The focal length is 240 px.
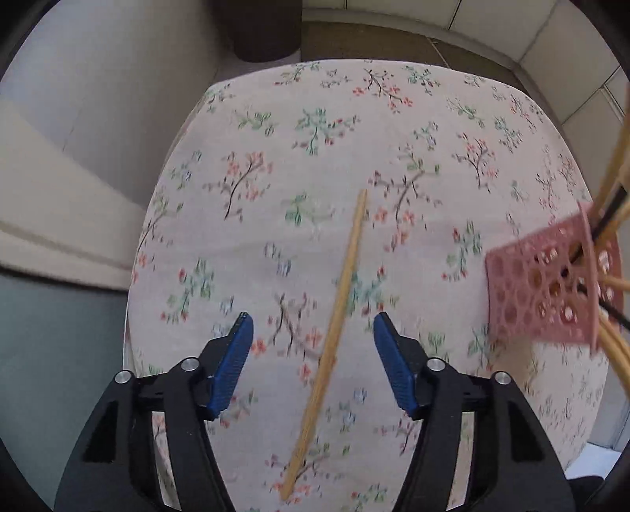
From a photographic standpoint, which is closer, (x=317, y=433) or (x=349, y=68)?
(x=317, y=433)

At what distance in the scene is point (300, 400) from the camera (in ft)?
0.483

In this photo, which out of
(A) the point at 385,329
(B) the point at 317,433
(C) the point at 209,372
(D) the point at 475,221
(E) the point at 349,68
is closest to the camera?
(C) the point at 209,372

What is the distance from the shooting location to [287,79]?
0.194 meters

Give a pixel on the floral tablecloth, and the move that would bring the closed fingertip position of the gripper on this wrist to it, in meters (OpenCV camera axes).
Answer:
[315, 138], offset (0.001, -0.132, 0.052)

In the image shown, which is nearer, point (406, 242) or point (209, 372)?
point (209, 372)

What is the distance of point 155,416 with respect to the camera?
0.467 ft

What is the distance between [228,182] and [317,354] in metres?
0.145

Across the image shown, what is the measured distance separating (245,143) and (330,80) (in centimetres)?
10.8

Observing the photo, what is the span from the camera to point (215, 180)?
180 millimetres

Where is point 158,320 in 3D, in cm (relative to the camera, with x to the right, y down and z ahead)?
(-12.3, 4.9, 15.7)

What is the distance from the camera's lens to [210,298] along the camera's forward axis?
6.38 inches

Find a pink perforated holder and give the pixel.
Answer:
(551, 284)

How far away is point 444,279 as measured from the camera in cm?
16.4

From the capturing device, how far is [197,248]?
17.0 cm

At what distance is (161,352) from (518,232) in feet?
1.081

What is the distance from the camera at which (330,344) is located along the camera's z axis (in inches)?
6.12

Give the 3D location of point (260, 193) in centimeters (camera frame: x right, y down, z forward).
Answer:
(-4.1, -4.8, 17.7)

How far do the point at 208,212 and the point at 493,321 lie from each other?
248mm
